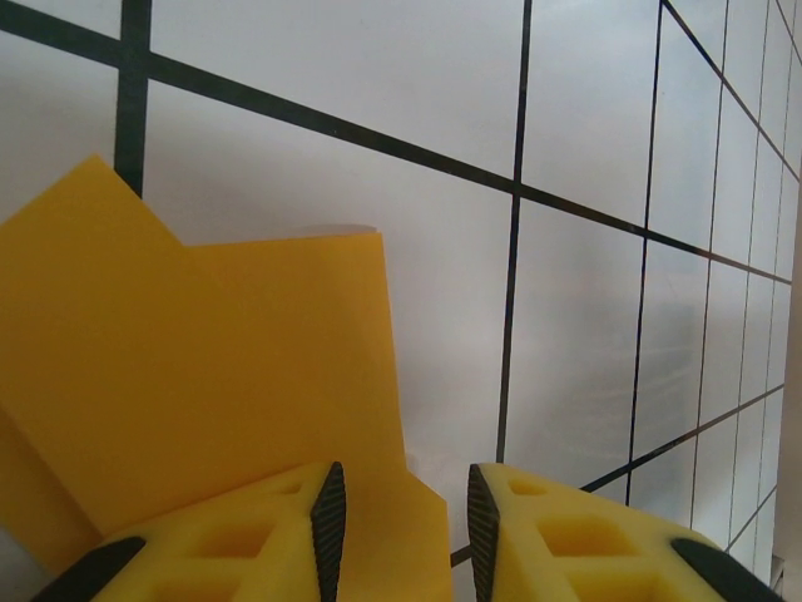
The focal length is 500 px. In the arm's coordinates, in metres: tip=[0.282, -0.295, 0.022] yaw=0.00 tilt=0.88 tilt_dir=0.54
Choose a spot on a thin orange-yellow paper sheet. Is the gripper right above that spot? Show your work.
Thin orange-yellow paper sheet: at (173, 375)
Where the gripper would land: (368, 469)
Gap right in the image ≈ -0.038 m
Gap up in the image ≈ 0.025 m
Image right, in the arm's axes = (cos(yaw), sin(yaw)) = (cos(0.00), sin(0.00)) = (1.000, 0.000)
Image up, in the arm's axes = (-sin(yaw), cos(yaw)) = (0.000, 1.000)
Move = gap right × image right + gap up × image up = -0.038 × (1.000, 0.000) + 0.025 × (0.000, 1.000) = (-0.038, 0.025) m
Target = tip + move = (0.282, -0.295) + (-0.038, 0.025) = (0.244, -0.270) m
Distance to move = √((-0.038)² + 0.025²) = 0.045 m
Lined up (within 0.02 m)? 0.045 ≥ 0.02, so no
